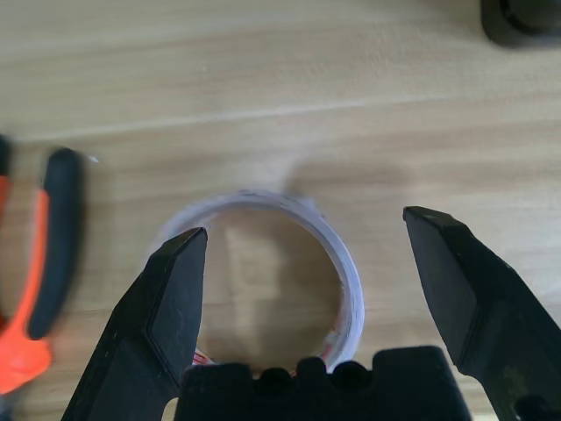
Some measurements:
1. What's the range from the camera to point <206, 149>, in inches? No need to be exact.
6in
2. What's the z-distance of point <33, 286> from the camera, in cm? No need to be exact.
14cm
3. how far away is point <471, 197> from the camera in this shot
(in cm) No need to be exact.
15cm
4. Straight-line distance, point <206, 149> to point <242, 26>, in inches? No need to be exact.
2in
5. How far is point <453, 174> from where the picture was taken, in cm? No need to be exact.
15cm
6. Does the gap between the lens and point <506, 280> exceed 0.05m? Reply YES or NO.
YES
